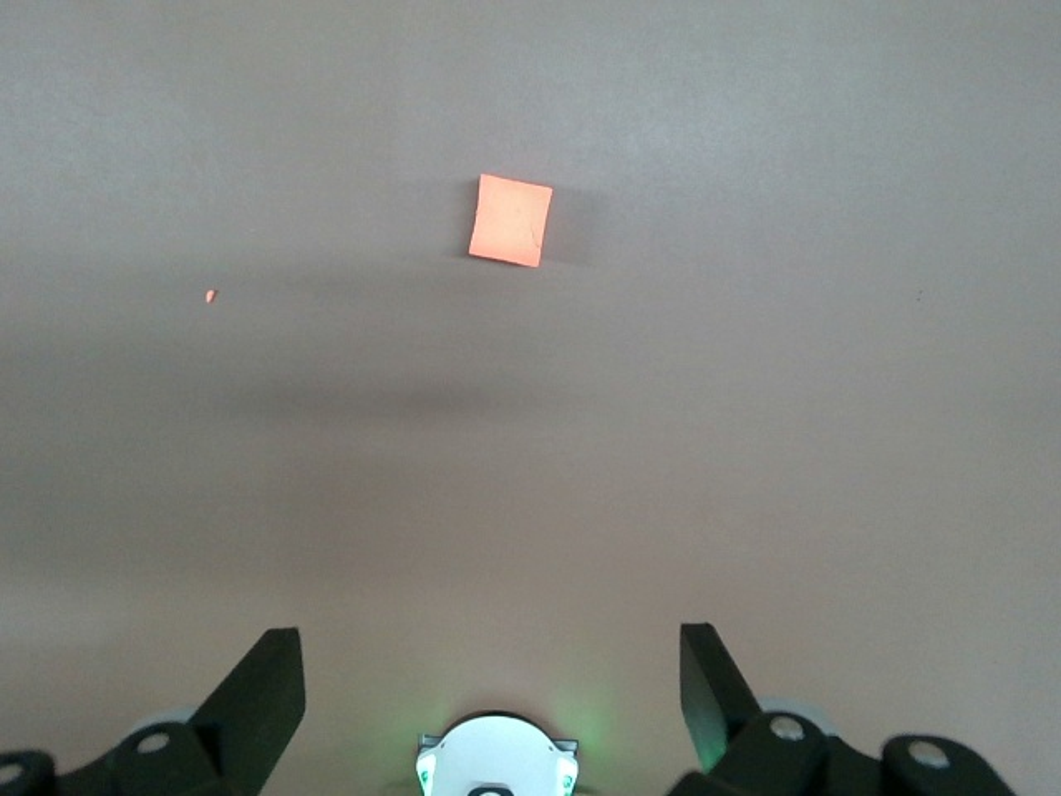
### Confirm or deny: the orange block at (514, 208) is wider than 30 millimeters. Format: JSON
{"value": true}

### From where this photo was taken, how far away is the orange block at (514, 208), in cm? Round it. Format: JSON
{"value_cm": 54}

